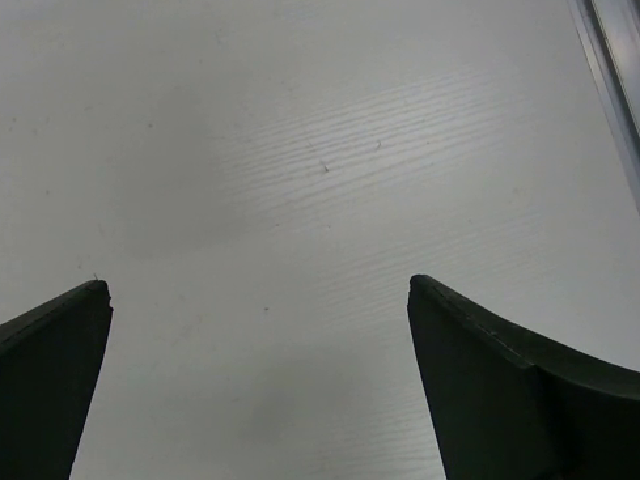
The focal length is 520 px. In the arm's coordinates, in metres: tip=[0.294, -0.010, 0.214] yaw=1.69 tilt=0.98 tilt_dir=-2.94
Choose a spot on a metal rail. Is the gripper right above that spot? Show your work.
Metal rail: at (626, 75)
Spot straight below the gripper: (306, 280)
Gap right in the image ≈ 0.206 m
Gap up in the image ≈ 0.128 m
Image right, in the arm's axes = (cos(yaw), sin(yaw)) = (cos(1.69), sin(1.69)) = (-0.119, 0.993)
Image up, in the arm's axes = (-sin(yaw), cos(yaw)) = (-0.993, -0.119)
Move = gap right × image right + gap up × image up = 0.206 × (-0.119, 0.993) + 0.128 × (-0.993, -0.119) = (-0.152, 0.189) m
Goal = tip + move = (0.294, -0.010) + (-0.152, 0.189) = (0.142, 0.179) m
Distance to move = √((-0.152)² + 0.189²) = 0.243 m
Lined up (within 0.02 m)? 0.243 ≥ 0.02, so no
